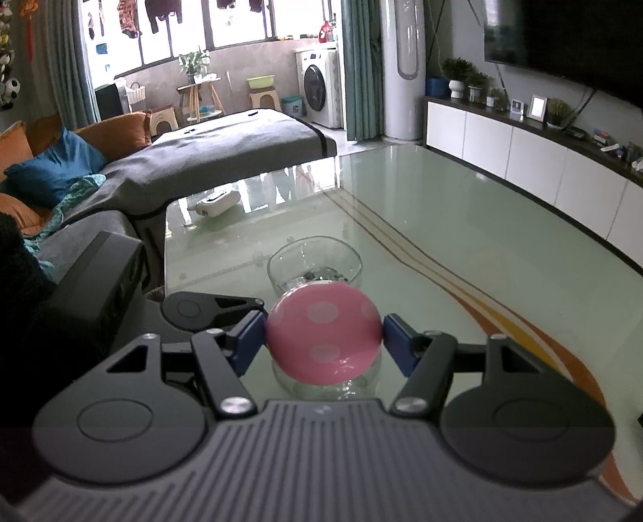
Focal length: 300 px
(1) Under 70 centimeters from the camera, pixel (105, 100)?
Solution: no
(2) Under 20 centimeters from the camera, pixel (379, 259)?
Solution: no
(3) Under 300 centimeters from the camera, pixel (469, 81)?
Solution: yes
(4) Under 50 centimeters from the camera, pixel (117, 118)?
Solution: no
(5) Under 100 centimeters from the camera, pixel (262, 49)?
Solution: no
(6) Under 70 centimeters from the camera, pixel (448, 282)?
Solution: yes
